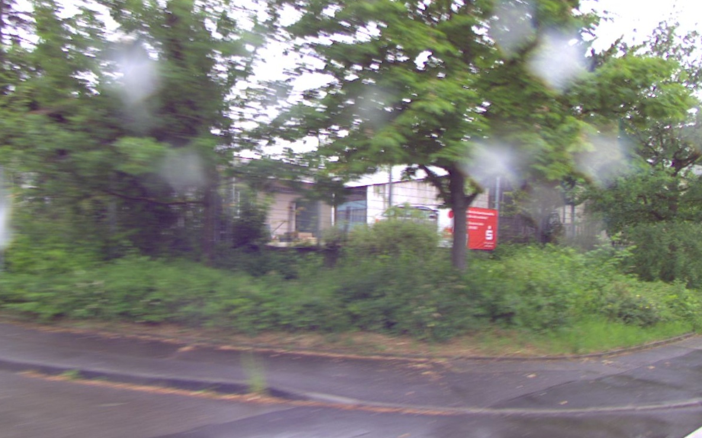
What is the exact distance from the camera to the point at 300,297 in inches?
335

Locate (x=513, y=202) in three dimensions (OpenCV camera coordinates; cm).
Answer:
(537, -50, 2094)

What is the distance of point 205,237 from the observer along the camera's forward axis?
10483 millimetres

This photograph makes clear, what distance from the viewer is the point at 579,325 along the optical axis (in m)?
10.9

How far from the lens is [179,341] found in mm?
7680

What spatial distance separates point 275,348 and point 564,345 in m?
4.36

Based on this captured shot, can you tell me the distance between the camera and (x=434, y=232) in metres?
14.3

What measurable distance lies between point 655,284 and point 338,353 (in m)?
10.5

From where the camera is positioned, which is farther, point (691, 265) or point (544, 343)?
point (691, 265)

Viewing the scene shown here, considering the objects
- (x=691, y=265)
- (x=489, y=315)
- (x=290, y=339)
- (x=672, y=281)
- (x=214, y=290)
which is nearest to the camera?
(x=290, y=339)

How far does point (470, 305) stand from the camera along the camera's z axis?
9.77m

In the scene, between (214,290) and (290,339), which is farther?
(214,290)

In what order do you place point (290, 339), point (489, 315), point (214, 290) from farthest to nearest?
1. point (489, 315)
2. point (214, 290)
3. point (290, 339)

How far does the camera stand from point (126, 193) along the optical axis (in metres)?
10.5

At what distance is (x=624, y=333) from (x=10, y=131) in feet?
33.3

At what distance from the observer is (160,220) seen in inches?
433

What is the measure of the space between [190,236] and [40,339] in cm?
473

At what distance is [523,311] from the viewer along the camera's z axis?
10560 millimetres

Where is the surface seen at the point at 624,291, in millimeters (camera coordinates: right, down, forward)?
(5285, 1399, 12427)

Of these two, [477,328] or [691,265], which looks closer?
[477,328]

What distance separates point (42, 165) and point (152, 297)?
9.07 feet

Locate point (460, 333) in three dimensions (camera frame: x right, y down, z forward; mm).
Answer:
(1550, 1599, 8723)

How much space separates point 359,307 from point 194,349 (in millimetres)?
2575
